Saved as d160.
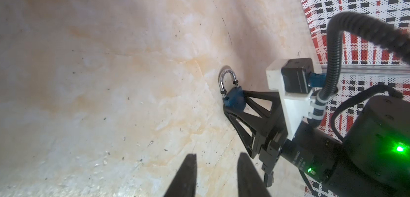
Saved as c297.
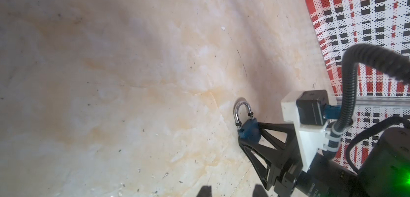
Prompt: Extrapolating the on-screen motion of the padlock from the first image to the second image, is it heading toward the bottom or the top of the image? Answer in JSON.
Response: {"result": "the bottom"}

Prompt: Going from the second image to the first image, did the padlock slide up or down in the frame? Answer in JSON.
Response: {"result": "up"}

